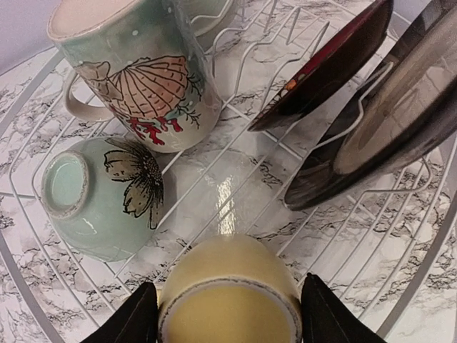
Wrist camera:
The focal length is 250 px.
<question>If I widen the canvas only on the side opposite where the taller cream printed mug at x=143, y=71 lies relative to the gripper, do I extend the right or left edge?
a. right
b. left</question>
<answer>a. right</answer>
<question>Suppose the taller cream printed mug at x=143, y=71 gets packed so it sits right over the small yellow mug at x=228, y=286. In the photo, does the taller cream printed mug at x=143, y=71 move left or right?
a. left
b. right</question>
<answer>b. right</answer>
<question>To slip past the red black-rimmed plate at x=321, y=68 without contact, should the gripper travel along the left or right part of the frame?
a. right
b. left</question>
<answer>b. left</answer>
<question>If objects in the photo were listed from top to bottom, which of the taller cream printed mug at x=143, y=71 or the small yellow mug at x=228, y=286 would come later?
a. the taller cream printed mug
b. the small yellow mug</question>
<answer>b. the small yellow mug</answer>
